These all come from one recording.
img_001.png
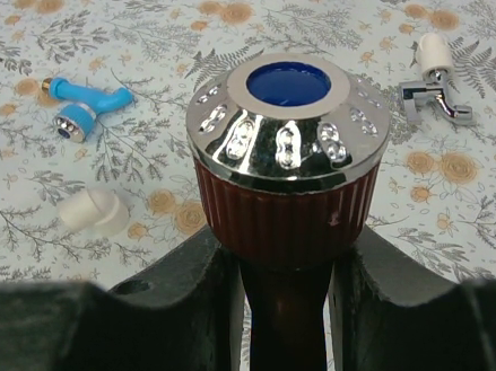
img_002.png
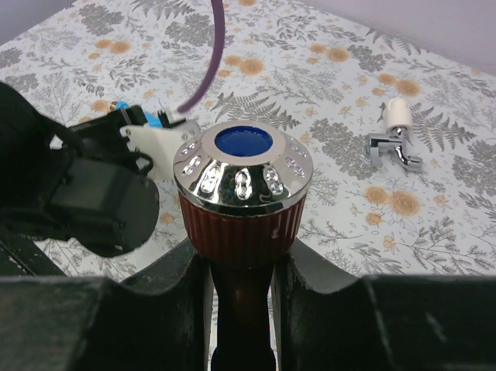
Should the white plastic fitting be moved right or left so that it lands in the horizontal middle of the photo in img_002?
Left
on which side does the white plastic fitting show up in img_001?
Left
